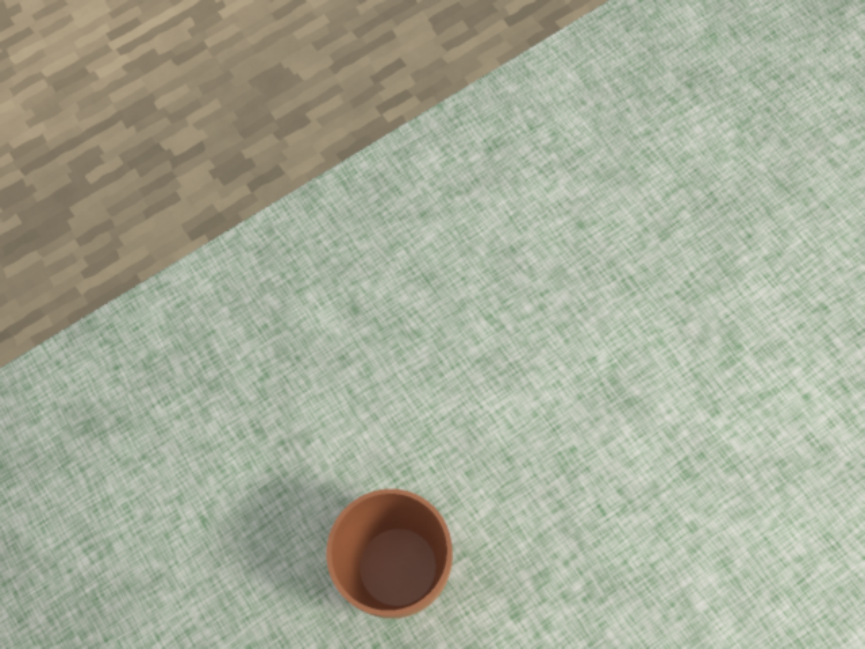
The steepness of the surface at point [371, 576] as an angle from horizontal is 1°.
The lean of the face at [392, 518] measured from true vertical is 16°.
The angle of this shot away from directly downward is 21°.
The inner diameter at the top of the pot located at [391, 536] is 11.0 cm.
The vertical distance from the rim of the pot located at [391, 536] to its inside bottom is 9.9 cm.
